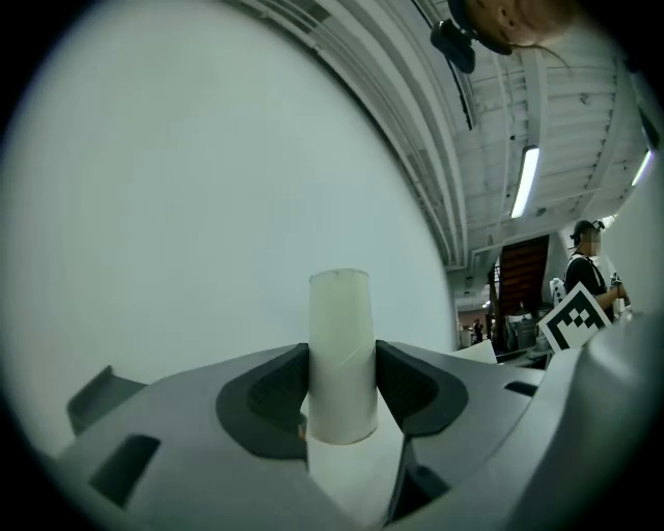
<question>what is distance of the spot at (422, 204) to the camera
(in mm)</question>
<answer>1618</answer>
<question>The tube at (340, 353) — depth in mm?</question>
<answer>96</answer>
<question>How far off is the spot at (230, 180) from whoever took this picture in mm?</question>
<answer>160</answer>
